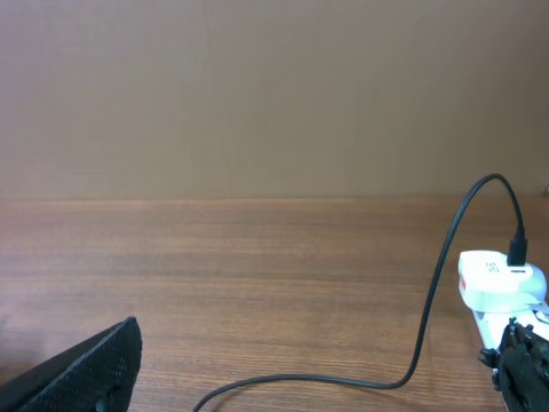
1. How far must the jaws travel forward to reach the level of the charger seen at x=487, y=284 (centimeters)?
about 19.5 cm
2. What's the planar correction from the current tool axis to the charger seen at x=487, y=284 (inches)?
right 5.7 in, then down 5.0 in
